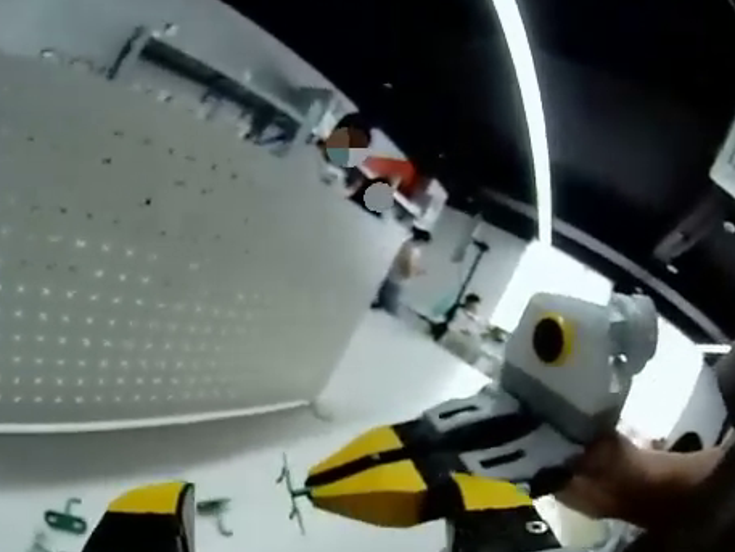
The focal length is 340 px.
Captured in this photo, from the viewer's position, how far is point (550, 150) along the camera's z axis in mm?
3132

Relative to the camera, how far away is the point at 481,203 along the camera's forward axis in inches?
216.18

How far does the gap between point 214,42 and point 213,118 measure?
0.923 meters

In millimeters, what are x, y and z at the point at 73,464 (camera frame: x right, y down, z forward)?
(-306, 191, 217)

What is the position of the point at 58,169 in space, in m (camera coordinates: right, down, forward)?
(-0.240, -0.100, 0.182)

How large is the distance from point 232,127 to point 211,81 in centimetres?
50.2

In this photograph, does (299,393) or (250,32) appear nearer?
(299,393)

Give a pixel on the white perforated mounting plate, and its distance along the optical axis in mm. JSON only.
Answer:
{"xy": [118, 251], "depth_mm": 256}

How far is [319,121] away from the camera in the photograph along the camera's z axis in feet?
8.883

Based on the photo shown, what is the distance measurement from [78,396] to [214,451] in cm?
20.0

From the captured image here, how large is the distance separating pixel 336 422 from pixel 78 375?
1.592 ft

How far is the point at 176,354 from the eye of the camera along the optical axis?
1.159 feet

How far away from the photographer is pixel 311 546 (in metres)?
0.302

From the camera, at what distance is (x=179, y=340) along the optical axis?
1.147 feet

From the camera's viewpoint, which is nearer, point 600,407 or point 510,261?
point 600,407

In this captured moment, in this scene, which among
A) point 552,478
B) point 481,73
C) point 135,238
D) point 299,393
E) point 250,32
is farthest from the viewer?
point 481,73

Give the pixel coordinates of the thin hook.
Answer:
(293, 494)

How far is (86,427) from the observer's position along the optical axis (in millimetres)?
271

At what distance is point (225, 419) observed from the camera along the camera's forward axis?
0.458m
